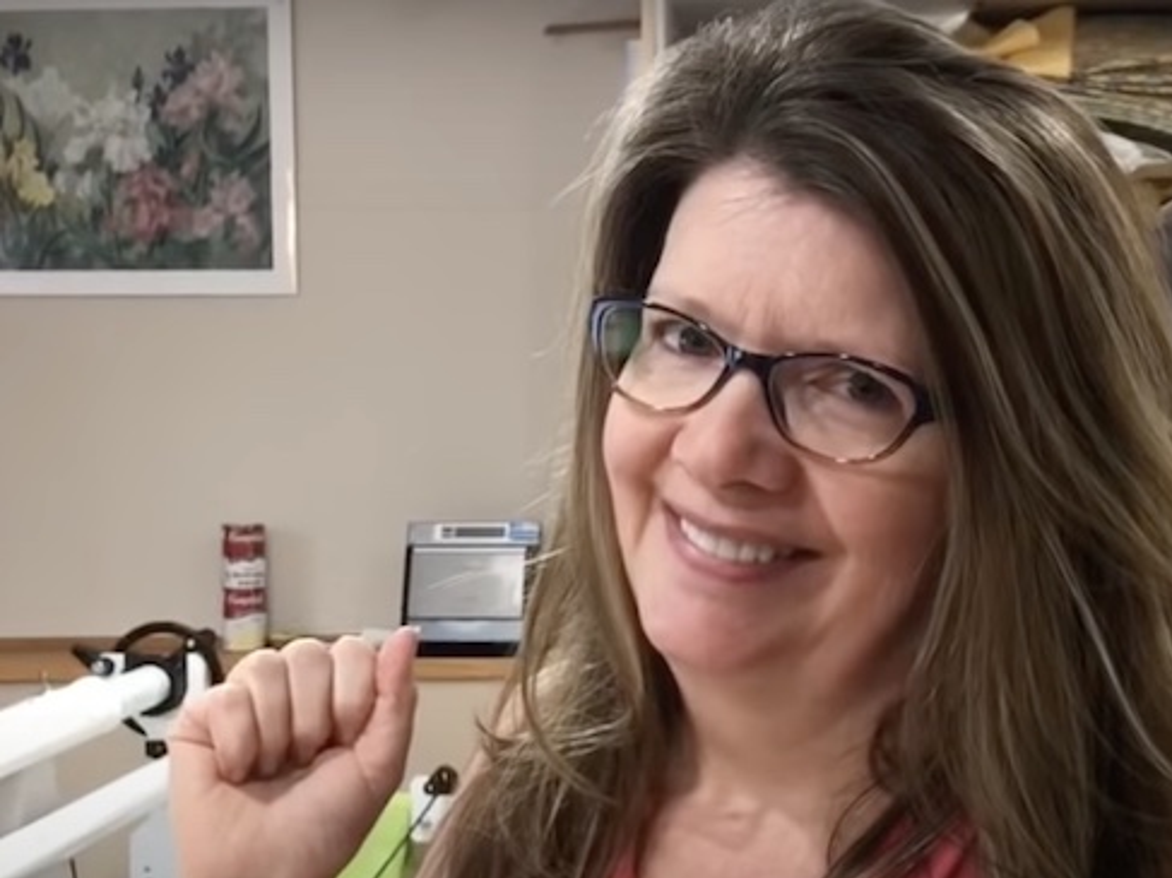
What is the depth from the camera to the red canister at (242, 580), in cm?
170.9
